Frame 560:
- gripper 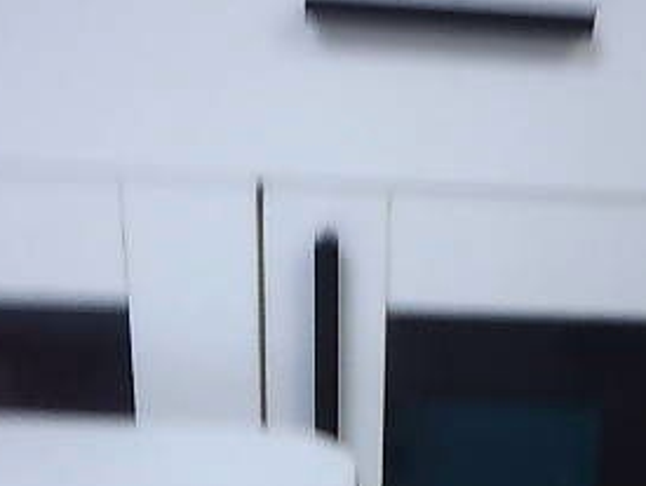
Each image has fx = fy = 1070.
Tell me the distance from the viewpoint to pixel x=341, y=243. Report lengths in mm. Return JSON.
{"value_mm": 609}

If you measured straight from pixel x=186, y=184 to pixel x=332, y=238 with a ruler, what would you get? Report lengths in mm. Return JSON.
{"value_mm": 83}

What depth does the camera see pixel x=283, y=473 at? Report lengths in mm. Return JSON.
{"value_mm": 520}

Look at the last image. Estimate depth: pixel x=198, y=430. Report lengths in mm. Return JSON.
{"value_mm": 564}

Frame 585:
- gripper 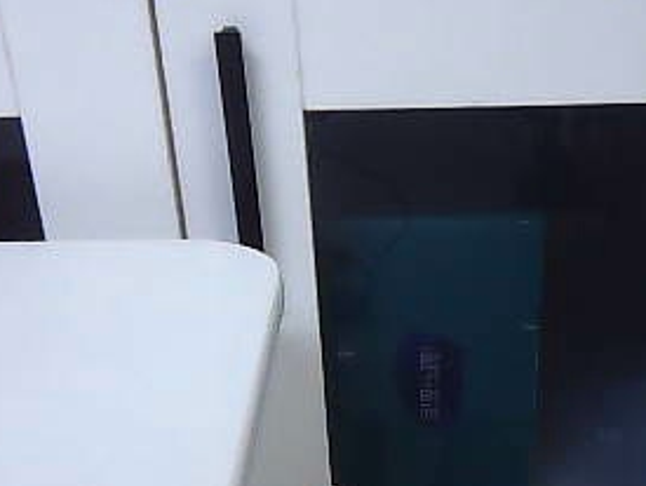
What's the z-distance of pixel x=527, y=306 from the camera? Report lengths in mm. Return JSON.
{"value_mm": 647}

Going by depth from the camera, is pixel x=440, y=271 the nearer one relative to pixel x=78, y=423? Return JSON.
{"value": false}

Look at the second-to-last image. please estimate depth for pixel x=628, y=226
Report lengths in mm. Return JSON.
{"value_mm": 591}

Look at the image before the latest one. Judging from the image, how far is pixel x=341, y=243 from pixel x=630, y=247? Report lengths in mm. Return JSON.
{"value_mm": 165}

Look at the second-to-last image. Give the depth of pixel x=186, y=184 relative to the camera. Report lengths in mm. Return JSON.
{"value_mm": 607}

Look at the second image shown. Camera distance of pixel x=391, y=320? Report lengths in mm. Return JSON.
{"value_mm": 654}

